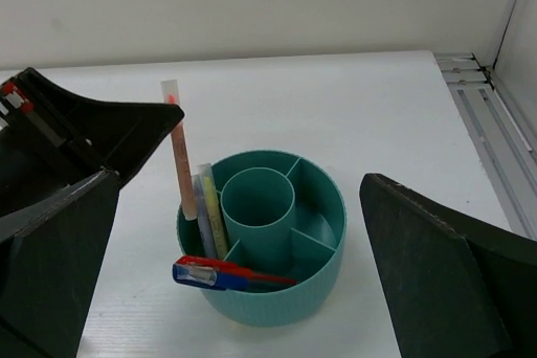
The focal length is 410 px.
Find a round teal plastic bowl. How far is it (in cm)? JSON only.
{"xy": [285, 230], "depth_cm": 33.7}
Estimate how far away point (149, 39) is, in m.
0.686
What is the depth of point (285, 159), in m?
0.408
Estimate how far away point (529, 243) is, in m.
0.082
